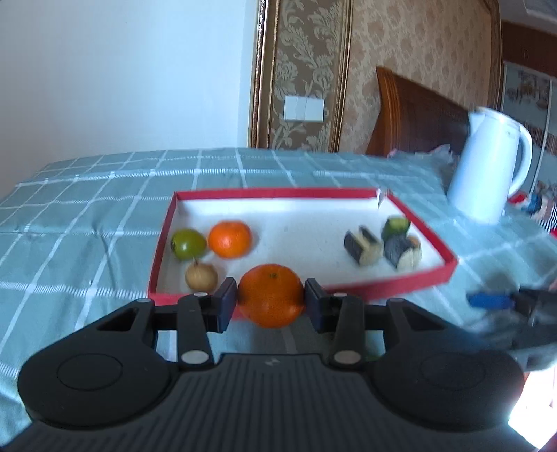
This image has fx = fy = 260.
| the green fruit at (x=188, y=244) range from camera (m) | 0.242 |
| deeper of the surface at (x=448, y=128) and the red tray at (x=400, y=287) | surface at (x=448, y=128) |
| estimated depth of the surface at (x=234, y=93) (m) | 0.828 |
